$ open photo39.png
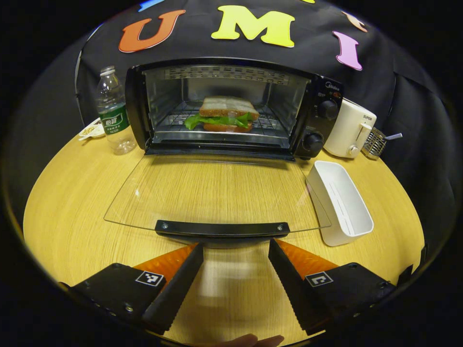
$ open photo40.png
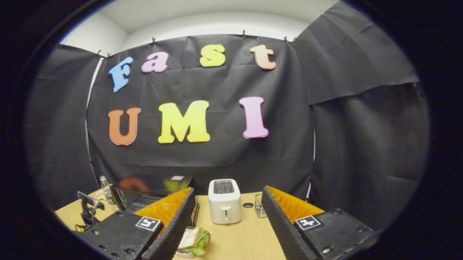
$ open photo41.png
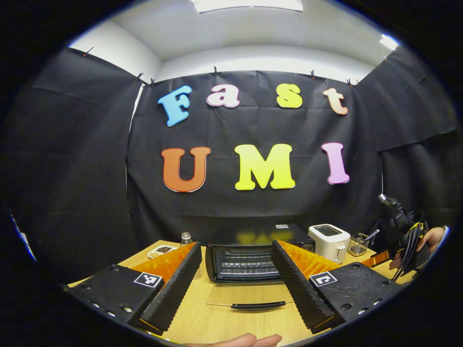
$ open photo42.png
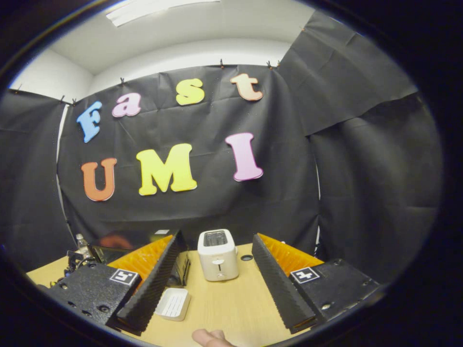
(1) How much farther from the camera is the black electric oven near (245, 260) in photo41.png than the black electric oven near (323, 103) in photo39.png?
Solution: 12.2 inches.
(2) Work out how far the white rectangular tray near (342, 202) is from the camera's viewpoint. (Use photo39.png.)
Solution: Around 7.9 inches.
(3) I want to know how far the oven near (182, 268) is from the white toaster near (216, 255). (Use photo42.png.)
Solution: Around 6.0 inches.
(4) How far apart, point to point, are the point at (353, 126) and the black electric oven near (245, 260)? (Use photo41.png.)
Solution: Around 42.5 inches.
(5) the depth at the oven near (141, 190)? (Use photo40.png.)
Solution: Around 15.3 inches.
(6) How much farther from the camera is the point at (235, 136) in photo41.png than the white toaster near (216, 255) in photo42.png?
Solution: 17.7 inches.
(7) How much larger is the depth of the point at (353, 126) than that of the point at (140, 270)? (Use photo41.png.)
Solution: Around 26.4 inches.
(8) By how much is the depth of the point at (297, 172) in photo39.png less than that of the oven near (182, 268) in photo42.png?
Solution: 6.6 inches.
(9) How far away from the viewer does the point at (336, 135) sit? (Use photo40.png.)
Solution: Around 24.4 inches.
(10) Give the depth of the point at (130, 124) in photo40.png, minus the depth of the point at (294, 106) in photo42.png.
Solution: -5.5 inches.
